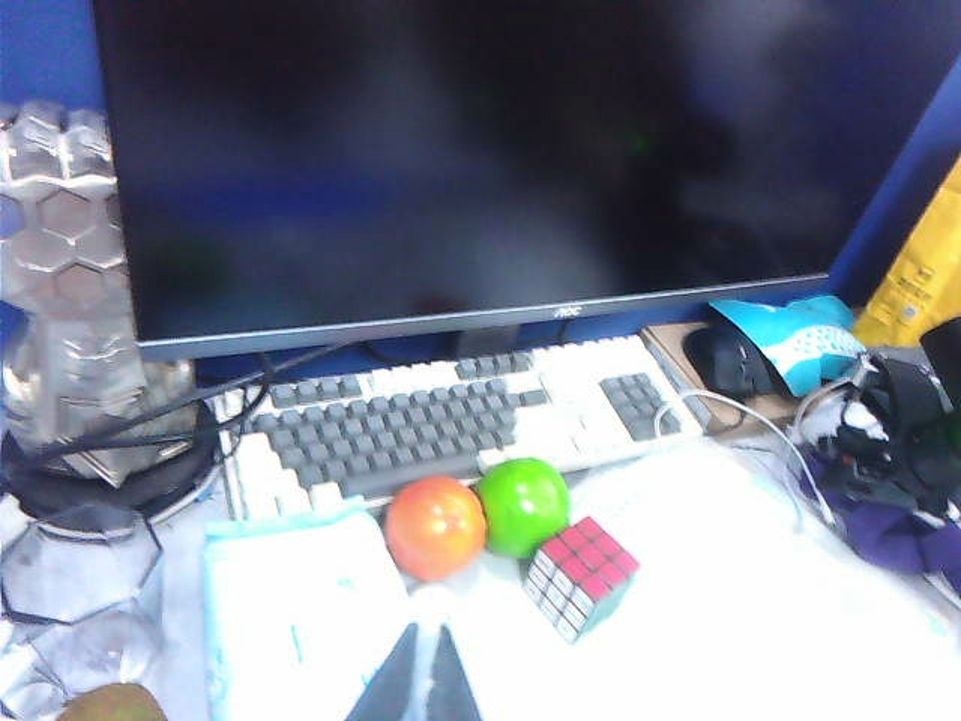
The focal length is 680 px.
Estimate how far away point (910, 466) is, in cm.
54.6
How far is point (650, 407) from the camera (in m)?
0.679
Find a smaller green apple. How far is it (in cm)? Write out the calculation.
Location: (521, 491)
Opposite edges: (515, 459), (535, 550)
Span in the image = sqrt((535 - 515)^2 + (550 - 459)^2) = 93 px
Actual span: about 7.0 cm
Distance = focal length * actual span / span in the image = 680 * 7.0 / 93 = 51.2 cm
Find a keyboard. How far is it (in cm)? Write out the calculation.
Location: (575, 406)
Opposite edges: (228, 458), (676, 396)
Span in the image = sqrt((676 - 228)^2 + (458 - 396)^2) = 452 px
Actual span: about 42.9 cm
Distance = focal length * actual span / span in the image = 680 * 42.9 / 452 = 64.5 cm
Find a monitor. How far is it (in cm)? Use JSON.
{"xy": [346, 168], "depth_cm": 38.0}
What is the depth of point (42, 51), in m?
0.411
